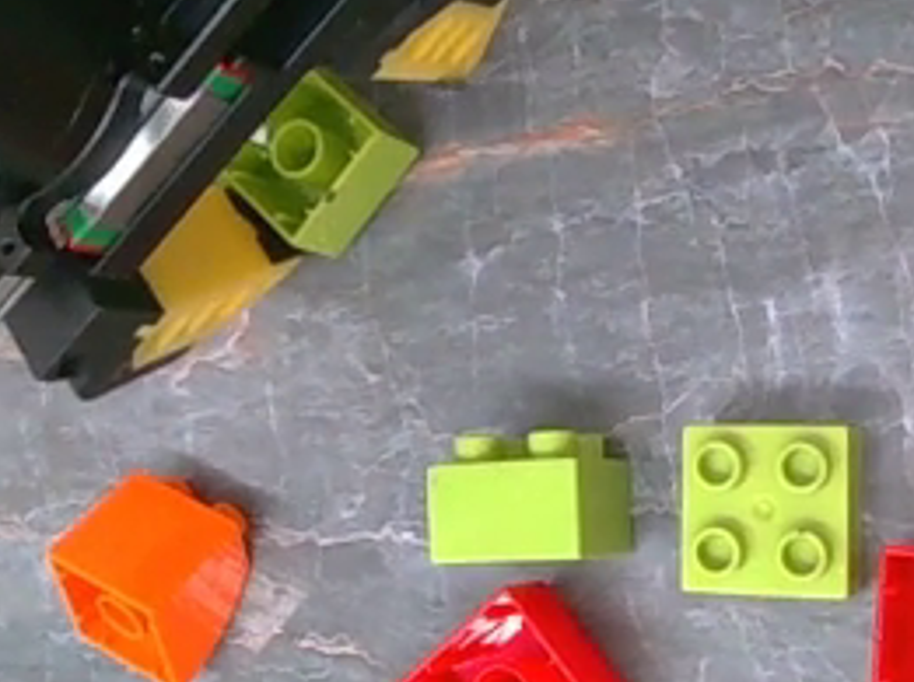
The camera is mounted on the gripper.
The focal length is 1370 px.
Which direction, left or right as seen in the image, should the green square brick at (320, 166) be nudged to get it closer to the orange lego at (148, 571)? Answer: left
After flipping this image so left swaps with right, is the orange lego at (148, 571) on the right or left? Answer: right
